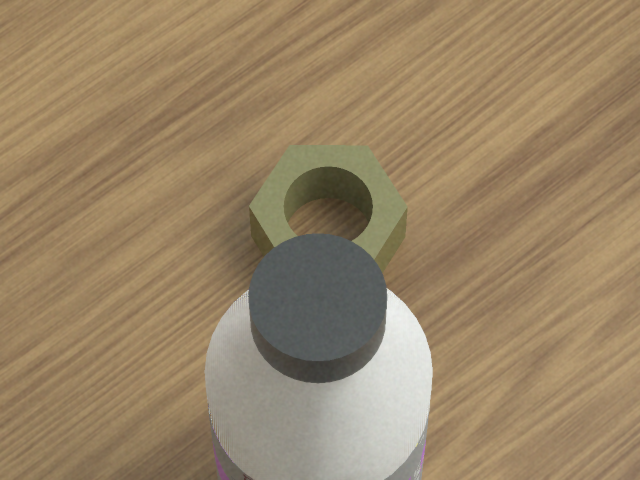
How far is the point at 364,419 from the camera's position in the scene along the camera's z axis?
50.8 centimetres

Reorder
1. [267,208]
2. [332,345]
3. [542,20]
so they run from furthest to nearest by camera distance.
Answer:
[542,20] > [267,208] > [332,345]

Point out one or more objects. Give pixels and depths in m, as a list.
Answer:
- bottle [318, 371]: 0.487 m

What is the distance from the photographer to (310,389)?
49.9 cm

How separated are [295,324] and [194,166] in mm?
184

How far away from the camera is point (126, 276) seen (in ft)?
2.123

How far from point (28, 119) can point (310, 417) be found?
0.199m

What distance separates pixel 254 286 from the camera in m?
0.489

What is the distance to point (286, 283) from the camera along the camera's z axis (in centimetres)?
48.9

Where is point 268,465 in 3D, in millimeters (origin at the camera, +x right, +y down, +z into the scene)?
(-12, 51, 517)

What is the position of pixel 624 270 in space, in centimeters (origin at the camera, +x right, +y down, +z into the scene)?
(8.7, 0.9, 64.7)

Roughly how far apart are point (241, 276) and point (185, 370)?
33 mm

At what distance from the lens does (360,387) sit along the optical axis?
0.502m

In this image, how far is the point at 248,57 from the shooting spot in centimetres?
67.7

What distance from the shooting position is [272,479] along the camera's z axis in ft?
1.718

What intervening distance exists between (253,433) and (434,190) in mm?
163

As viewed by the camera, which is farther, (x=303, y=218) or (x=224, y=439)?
(x=303, y=218)

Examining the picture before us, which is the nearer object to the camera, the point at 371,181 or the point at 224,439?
the point at 224,439
